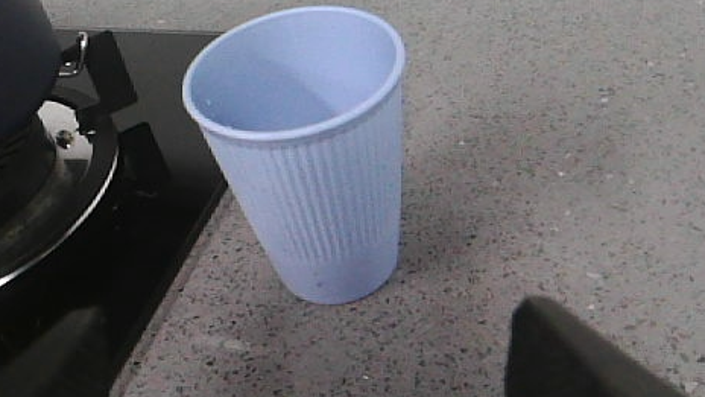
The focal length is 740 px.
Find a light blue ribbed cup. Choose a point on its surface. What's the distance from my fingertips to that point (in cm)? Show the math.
Where the fingertips would meet: pixel (317, 357), depth ~ 11.7 cm
Light blue ribbed cup: pixel (292, 95), depth ~ 31.5 cm
Ahead = object depth - fingertip depth = 31.5 - 11.7 = 19.8 cm
Right of the fingertips ~ -0.9 cm
Down from the fingertips ~ -5.7 cm
Total distance = sqrt(ahead**2 + right**2 + down**2) = sqrt(19.8**2 + (-0.9)**2 + (-5.7)**2) = 20.6 cm
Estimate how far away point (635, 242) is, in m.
0.317
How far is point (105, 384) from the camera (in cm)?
11.3
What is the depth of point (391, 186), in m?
0.285
